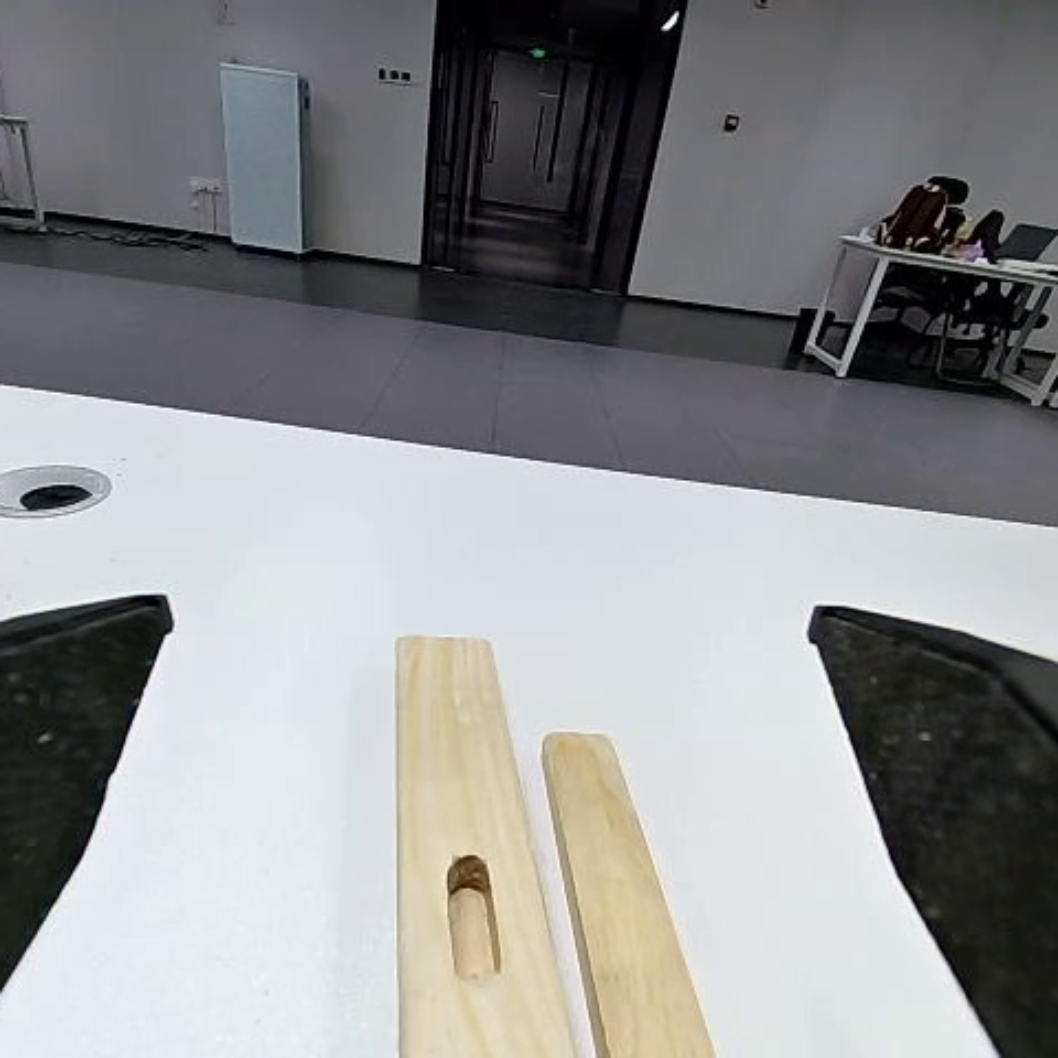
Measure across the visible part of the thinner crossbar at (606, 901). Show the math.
True size ≈ 2.6 cm
Opposite edges: (569, 911), (661, 888)
Apparent size = sqrt((661 - 569)^2 + (911 - 888)^2) = 95 px
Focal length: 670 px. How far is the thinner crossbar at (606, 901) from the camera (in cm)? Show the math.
Depth = focal length * true size / apparent size = 670 * 2.6 / 95 = 18.3 cm
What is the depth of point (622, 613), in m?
0.31
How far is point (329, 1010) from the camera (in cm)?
15.3
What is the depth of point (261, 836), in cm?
18.9
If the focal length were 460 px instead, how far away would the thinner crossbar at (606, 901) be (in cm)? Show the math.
Depth = focal length * true size / apparent size = 460 * 2.6 / 95 = 12.6 cm
